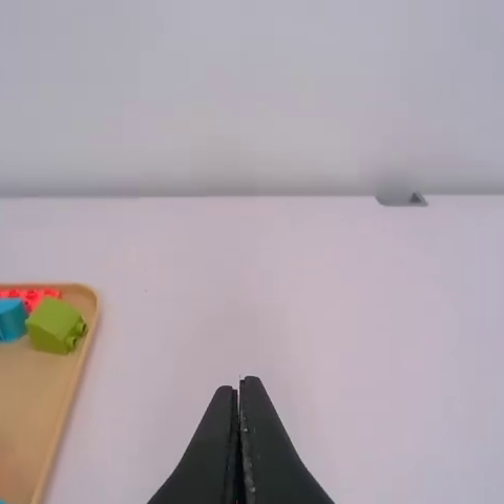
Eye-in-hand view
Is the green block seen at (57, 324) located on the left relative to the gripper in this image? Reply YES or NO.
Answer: YES
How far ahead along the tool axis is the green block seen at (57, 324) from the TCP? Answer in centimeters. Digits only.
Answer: 19.5
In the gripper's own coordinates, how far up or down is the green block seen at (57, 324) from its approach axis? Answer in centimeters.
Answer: 11.8 down
